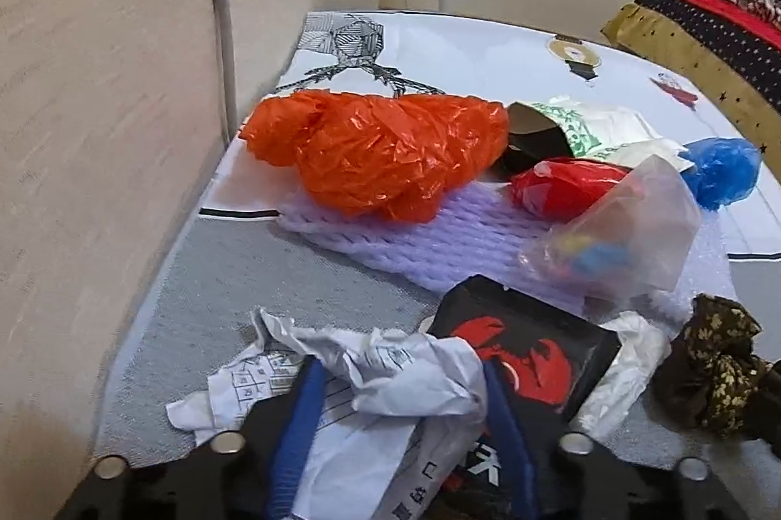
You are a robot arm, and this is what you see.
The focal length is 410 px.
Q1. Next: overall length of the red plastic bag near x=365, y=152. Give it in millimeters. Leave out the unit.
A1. 111

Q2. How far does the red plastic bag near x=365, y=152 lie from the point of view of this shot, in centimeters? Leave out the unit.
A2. 15.3

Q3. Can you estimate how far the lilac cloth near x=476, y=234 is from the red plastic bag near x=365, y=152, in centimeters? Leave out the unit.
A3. 6.6

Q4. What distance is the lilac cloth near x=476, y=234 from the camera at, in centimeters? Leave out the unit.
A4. 18.8

